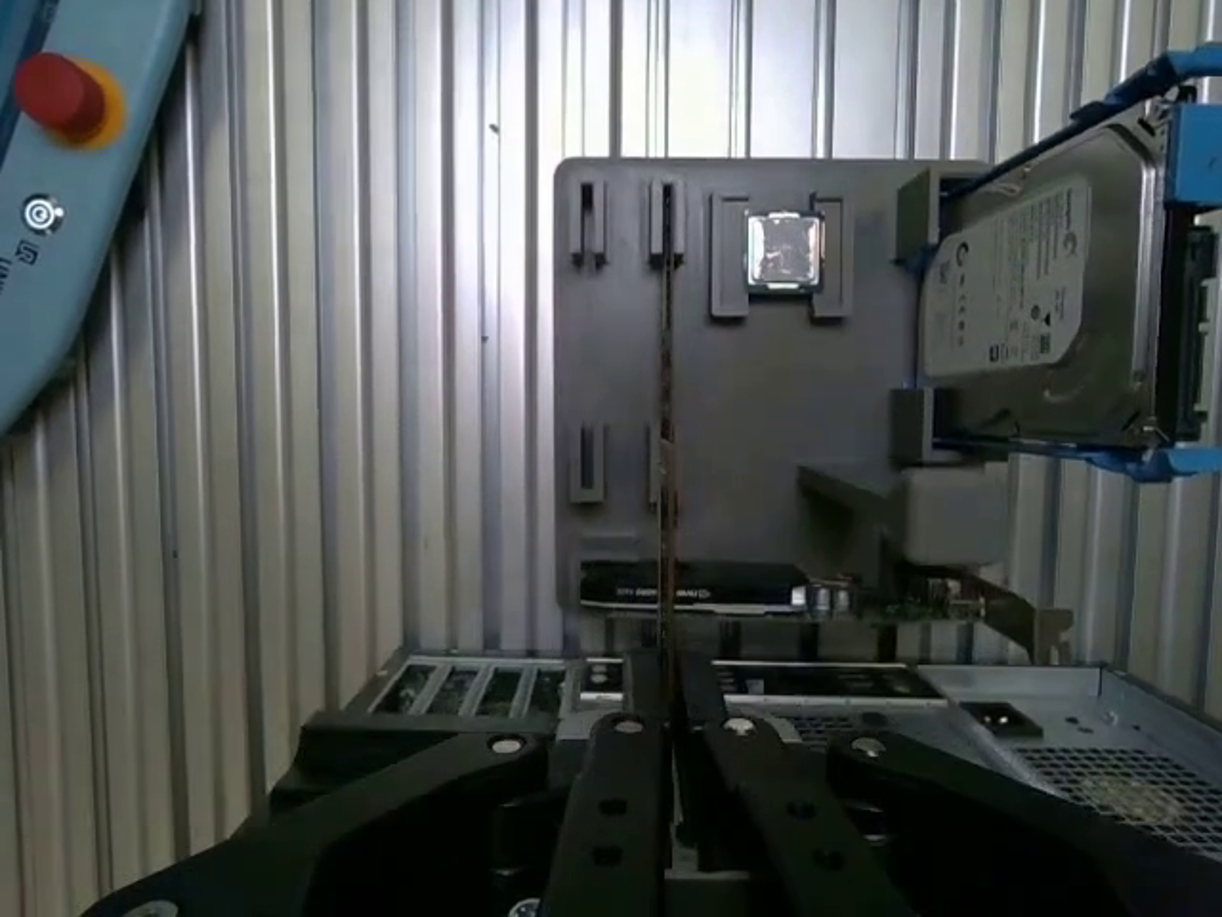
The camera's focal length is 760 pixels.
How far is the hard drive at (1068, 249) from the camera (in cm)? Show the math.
True size ≈ 9.8 cm
Edge pixels: (1059, 442), (1074, 137)
Size in pixels = √((1074 - 1059)² + (442 - 137)²) = 305 px
Depth = focal length × true size / size in pixels = 760 × 9.8 / 305 = 24.4 cm
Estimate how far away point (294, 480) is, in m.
0.364
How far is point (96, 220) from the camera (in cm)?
32.3
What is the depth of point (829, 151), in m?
0.351
